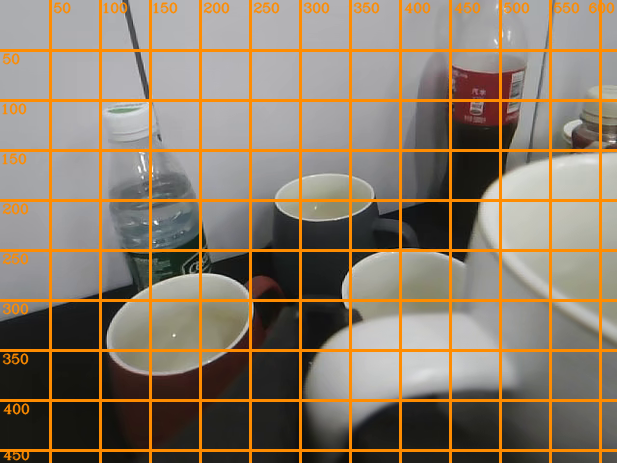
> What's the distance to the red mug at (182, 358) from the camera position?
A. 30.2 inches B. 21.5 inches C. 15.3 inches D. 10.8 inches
D.
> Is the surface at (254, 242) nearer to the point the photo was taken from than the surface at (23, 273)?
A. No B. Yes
A.
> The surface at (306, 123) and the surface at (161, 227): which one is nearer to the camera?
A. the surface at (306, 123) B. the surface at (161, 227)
B.
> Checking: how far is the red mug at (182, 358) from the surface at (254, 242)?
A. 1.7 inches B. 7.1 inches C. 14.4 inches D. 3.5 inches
B.
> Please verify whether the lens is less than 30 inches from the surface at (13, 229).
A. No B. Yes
B.
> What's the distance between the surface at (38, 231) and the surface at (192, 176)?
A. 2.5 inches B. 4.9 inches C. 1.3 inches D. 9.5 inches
B.
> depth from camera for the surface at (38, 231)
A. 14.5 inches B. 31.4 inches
A.
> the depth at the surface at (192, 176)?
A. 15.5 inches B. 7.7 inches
A.
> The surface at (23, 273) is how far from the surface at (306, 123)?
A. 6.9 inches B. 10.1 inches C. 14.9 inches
B.
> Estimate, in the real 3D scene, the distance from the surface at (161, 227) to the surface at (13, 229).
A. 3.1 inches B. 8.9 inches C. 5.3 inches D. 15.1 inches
C.
